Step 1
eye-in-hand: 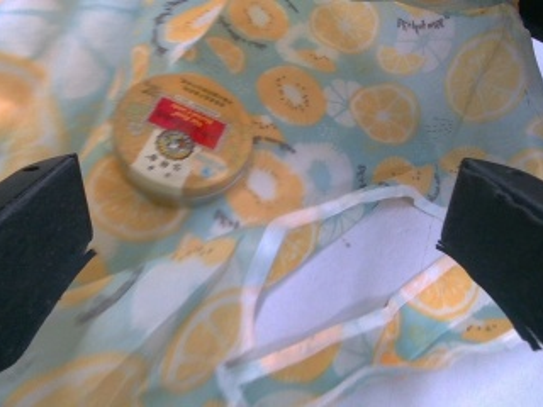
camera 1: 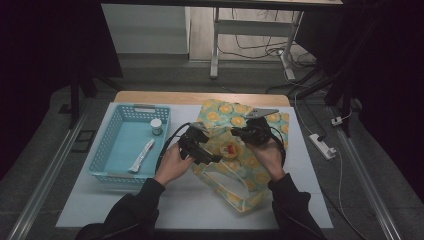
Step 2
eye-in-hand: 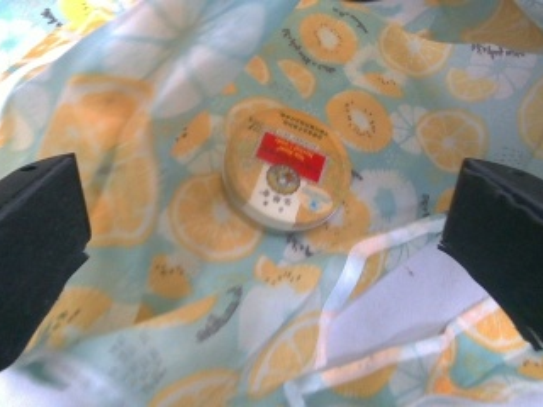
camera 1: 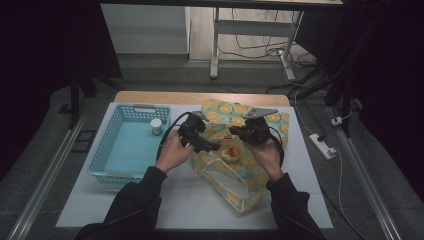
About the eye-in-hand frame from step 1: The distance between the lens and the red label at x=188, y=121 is 18 centimetres.
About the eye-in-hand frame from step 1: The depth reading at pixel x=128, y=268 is 16 centimetres.
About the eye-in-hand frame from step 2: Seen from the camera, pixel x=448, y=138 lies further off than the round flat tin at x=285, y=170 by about 7 centimetres.
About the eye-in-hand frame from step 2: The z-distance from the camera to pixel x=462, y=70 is 27 centimetres.
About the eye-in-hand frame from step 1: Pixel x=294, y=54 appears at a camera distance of 26 centimetres.
